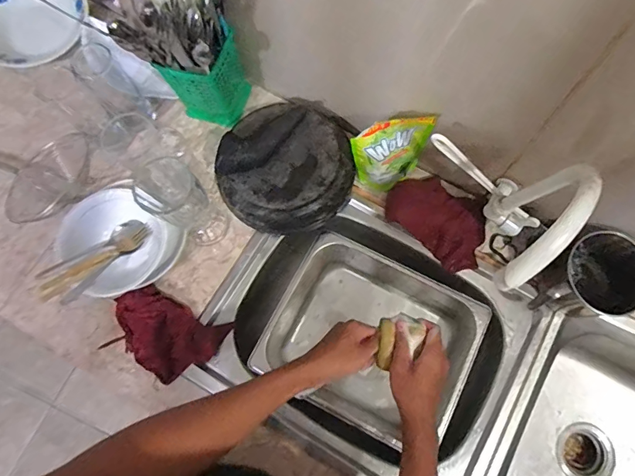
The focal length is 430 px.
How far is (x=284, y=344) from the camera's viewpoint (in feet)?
2.599

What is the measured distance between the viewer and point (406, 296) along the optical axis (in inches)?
31.48

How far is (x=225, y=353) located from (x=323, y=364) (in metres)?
0.244

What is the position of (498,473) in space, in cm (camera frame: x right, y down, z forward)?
(27.0, 35.2, 62.5)

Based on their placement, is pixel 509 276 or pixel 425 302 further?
pixel 425 302

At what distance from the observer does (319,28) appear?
662mm

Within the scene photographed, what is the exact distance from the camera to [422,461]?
481 millimetres

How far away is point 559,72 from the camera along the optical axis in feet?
1.434

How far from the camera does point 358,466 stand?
2.115 ft

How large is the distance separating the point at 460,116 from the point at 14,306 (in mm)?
763

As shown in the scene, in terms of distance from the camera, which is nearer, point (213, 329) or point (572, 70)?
point (572, 70)

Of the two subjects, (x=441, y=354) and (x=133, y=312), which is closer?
(x=441, y=354)

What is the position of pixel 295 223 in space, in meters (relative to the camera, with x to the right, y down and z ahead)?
(-0.036, -0.024, 0.730)

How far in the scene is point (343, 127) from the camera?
2.371 ft

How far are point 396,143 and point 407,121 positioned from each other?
0.159 ft

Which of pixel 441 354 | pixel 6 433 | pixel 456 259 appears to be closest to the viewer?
pixel 441 354

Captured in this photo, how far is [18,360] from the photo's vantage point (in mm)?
1536

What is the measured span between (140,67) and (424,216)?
1.964ft

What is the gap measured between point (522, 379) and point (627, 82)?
0.453 metres

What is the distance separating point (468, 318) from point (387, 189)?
0.257 meters

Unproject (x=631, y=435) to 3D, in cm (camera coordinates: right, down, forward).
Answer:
(64.4, 40.5, 83.8)

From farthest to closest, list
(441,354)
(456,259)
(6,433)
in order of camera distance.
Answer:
1. (6,433)
2. (456,259)
3. (441,354)

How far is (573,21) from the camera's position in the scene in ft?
1.241
